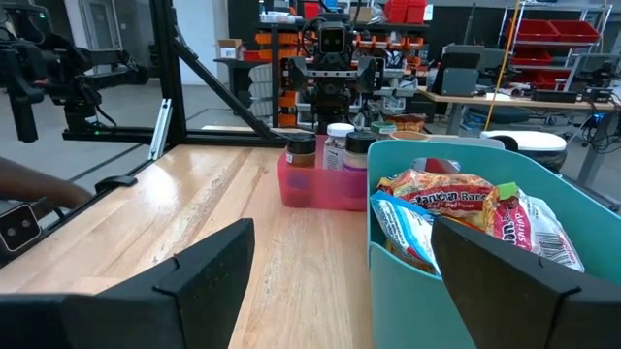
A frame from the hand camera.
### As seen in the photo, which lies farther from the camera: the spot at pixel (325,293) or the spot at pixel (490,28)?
the spot at pixel (490,28)

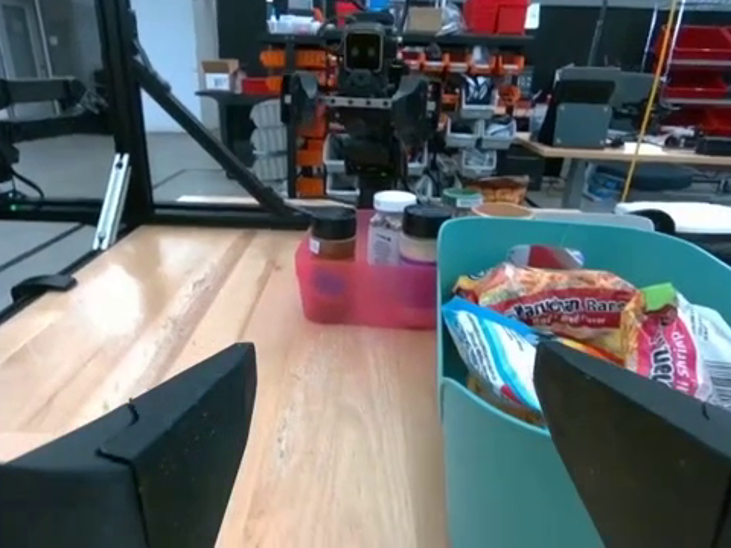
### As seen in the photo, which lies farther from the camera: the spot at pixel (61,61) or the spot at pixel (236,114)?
the spot at pixel (61,61)

